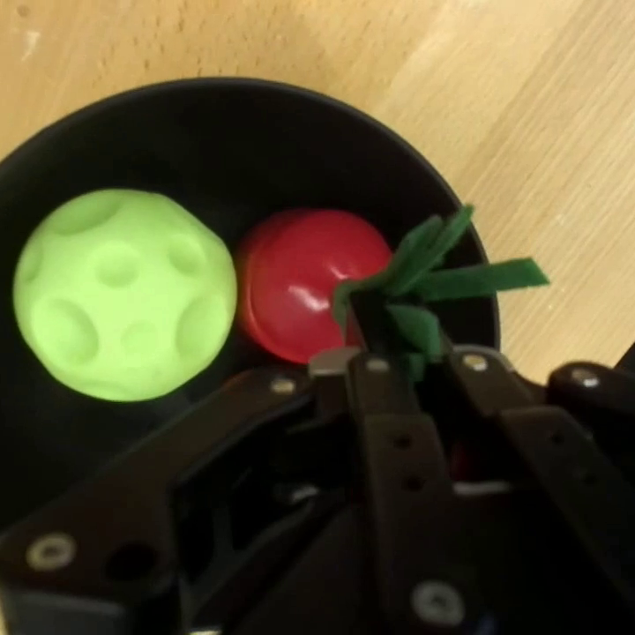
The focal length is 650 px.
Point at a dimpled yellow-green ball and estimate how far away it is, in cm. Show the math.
Position in the image: (125, 280)
Opposite edges: (40, 225), (206, 366)
Apparent size = sqrt((206 - 40)^2 + (366 - 225)^2) = 218 px
Actual size: about 6.1 cm
Distance = focal length * actual size / apparent size = 650 * 6.1 / 218 = 18.2 cm
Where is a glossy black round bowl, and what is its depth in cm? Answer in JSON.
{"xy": [247, 146], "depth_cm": 19.9}
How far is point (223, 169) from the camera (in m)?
0.213
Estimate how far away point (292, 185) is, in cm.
22.1
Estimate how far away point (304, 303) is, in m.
0.199
